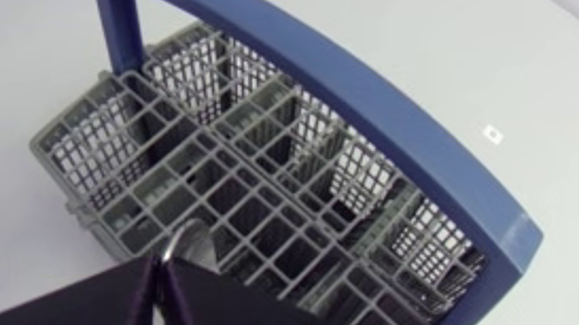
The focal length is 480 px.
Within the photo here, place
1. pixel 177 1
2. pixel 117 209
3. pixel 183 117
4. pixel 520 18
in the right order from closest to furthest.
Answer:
pixel 177 1, pixel 117 209, pixel 183 117, pixel 520 18

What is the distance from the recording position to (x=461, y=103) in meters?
0.43

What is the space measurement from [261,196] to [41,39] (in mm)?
352

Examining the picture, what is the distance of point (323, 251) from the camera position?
19.9 centimetres

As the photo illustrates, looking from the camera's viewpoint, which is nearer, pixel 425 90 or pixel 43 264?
pixel 43 264

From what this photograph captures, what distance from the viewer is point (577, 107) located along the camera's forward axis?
43.7 cm

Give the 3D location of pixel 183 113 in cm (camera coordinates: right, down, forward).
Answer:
(-5.4, -2.5, 24.4)

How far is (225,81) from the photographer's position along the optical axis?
269mm

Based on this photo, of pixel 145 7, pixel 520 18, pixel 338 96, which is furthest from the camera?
pixel 520 18

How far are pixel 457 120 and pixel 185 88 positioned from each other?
0.26 metres

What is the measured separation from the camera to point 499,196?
0.427 feet

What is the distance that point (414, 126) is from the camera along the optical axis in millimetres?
134

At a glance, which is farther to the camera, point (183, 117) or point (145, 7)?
point (145, 7)

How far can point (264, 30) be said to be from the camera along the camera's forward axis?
14.5cm

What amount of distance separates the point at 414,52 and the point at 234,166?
0.29 metres

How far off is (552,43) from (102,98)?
0.48 metres

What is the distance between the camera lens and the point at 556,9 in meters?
0.52

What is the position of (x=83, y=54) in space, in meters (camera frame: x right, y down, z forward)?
(-0.196, -0.106, 0.428)

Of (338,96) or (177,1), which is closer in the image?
(338,96)

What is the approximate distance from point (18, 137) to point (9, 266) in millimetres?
123

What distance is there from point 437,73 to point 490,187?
336 mm

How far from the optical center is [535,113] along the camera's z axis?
42.7 centimetres

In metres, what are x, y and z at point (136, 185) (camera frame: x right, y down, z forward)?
(-0.072, 0.011, 0.220)
